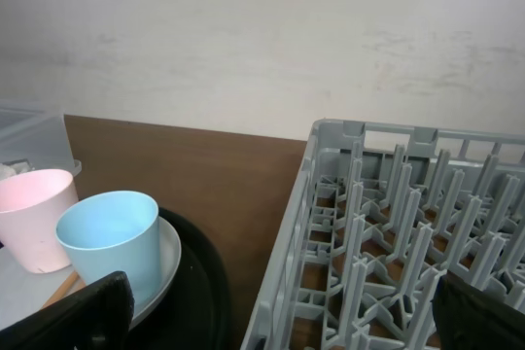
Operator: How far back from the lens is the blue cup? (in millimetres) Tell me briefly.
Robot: It's 289 millimetres away.
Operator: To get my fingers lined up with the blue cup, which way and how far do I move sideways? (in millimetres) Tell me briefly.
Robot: 161 millimetres to the left, more or less.
